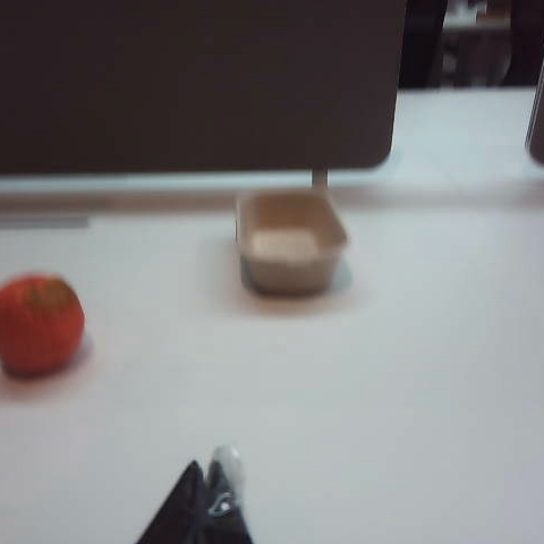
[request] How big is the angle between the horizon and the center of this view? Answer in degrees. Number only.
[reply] 29
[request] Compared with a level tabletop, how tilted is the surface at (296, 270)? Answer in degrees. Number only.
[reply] 75
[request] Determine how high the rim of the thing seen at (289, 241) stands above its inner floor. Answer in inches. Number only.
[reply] 1.9
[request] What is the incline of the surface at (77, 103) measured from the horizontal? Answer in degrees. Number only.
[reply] 86
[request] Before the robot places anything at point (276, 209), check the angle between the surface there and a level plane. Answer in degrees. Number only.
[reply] 72
